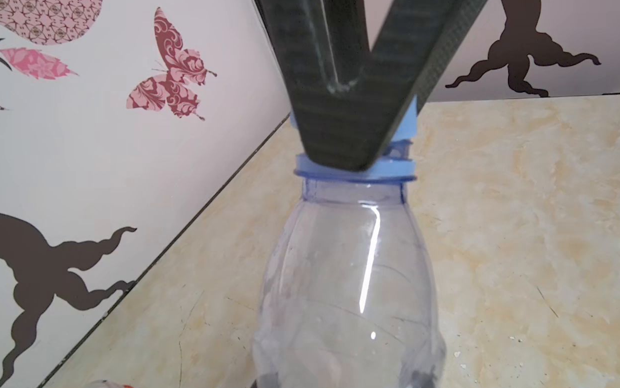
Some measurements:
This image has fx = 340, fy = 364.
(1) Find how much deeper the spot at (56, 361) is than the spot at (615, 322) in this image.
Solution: 253 mm
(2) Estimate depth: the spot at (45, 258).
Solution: 519 mm
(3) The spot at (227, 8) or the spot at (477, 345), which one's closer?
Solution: the spot at (477, 345)
